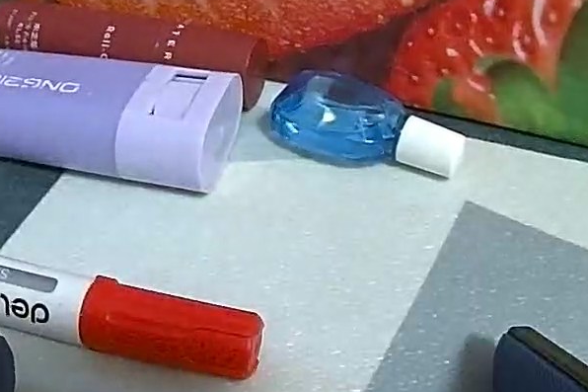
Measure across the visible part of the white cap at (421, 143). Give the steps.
Actual span ≈ 1.9 cm
Edge pixels: (398, 136), (461, 157)
Apparent span = sqrt((461 - 398)^2 + (157 - 136)^2) = 66 px
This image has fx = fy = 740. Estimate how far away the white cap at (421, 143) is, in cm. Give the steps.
Depth = focal length * actual span / apparent span = 740 * 1.9 / 66 = 21.3 cm
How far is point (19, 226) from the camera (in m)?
0.192
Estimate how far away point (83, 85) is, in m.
0.203
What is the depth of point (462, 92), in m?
0.221
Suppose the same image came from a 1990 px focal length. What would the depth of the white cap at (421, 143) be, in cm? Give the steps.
Depth = focal length * actual span / apparent span = 1990 * 1.9 / 66 = 57.3 cm
